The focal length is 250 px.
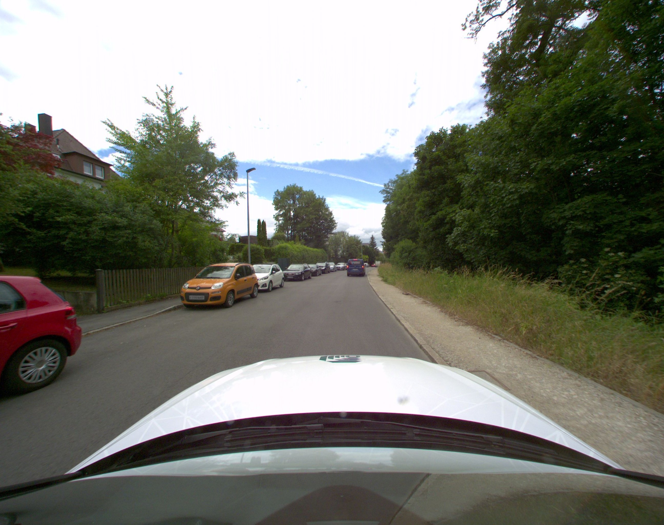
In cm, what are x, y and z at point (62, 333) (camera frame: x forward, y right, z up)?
(351, -387, -100)

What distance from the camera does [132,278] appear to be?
28.4 feet

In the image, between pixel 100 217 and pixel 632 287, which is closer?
pixel 632 287

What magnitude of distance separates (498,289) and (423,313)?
190 cm

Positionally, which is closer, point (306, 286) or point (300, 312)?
point (300, 312)

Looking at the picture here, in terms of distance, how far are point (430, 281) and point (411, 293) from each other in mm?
1669

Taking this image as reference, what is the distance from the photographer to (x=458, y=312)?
20.2 feet

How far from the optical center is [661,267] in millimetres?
5529

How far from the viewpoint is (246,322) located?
6406 mm

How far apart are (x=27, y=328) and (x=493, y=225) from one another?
39.5 ft

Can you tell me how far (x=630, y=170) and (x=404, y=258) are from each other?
52.0ft

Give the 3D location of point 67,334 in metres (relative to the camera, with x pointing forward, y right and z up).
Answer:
(3.45, -3.74, -1.00)

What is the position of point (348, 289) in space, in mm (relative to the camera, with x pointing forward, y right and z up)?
(14048, 655, -1579)

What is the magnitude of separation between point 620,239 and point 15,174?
15051mm

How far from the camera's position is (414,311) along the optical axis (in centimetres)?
700

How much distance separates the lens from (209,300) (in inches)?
317

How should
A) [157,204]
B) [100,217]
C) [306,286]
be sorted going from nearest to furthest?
[100,217] → [157,204] → [306,286]

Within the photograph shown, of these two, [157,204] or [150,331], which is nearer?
[150,331]

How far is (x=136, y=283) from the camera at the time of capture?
8806mm

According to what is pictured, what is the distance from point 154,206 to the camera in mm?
10185

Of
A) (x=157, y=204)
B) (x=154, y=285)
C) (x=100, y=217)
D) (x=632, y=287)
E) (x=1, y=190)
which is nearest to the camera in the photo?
(x=1, y=190)

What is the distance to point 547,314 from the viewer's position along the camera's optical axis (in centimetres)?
388

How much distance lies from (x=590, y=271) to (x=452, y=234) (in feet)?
16.6
